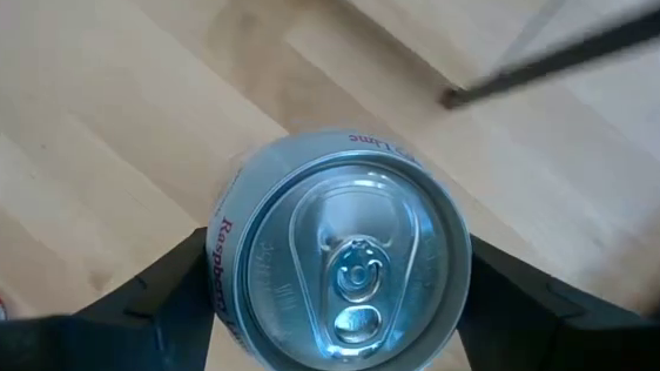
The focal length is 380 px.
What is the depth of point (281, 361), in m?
0.082
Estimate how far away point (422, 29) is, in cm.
21.8
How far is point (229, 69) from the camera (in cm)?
27.5
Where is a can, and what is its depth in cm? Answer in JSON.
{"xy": [339, 247], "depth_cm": 8.1}
